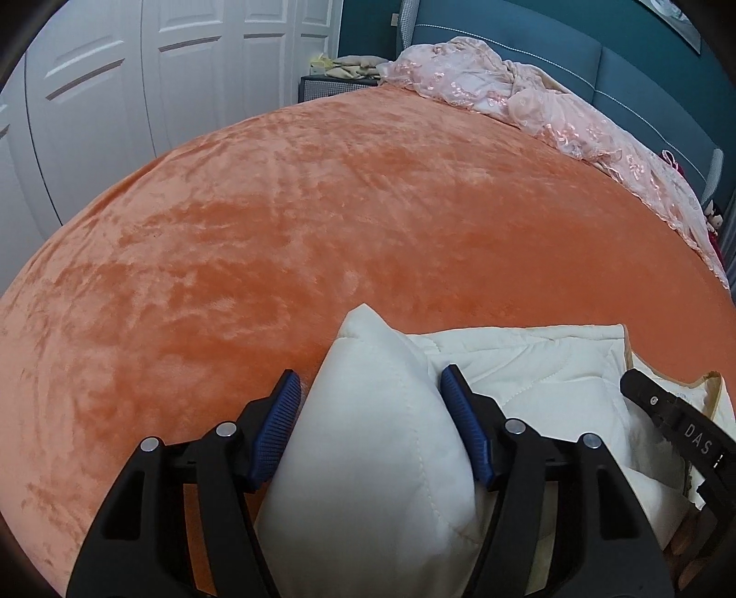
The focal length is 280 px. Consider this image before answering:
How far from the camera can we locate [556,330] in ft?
0.48

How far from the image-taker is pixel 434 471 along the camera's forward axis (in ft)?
0.23

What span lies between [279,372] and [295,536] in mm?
70

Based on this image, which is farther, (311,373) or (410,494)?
(311,373)

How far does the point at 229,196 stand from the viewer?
0.652ft

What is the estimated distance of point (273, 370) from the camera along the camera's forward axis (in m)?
0.12

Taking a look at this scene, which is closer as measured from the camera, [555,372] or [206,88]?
[555,372]

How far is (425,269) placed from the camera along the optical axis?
0.17 metres

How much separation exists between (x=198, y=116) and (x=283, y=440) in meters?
1.11

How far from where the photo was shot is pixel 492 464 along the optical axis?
6.2 cm

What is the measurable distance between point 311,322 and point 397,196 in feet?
0.48

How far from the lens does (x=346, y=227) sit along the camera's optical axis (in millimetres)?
188

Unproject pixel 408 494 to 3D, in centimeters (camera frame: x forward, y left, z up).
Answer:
(6.6, -1.2, -5.5)

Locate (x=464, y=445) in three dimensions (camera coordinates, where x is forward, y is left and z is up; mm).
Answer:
(78, -31, -47)

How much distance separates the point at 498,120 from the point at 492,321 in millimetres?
842

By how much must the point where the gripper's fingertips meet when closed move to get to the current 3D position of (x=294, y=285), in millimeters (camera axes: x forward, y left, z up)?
(18, 39, 42)

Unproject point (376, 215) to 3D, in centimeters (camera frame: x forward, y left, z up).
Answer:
(20.4, -0.7, 6.2)

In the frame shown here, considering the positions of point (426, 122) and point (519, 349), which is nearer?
point (519, 349)

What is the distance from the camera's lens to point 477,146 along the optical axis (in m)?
0.39

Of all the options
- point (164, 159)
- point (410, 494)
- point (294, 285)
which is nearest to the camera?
point (410, 494)

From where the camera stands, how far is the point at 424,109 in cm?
55.3

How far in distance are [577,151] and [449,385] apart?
91.1 centimetres

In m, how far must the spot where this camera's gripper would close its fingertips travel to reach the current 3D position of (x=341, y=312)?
0.03

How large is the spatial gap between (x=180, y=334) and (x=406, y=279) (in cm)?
12.7

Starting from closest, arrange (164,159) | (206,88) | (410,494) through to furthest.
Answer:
(410,494) < (164,159) < (206,88)

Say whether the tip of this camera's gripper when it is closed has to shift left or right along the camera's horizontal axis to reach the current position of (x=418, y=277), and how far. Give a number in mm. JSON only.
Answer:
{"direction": "right", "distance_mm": 31}

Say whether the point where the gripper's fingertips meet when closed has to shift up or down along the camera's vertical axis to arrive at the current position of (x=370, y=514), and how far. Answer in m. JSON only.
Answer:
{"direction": "down", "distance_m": 0.026}
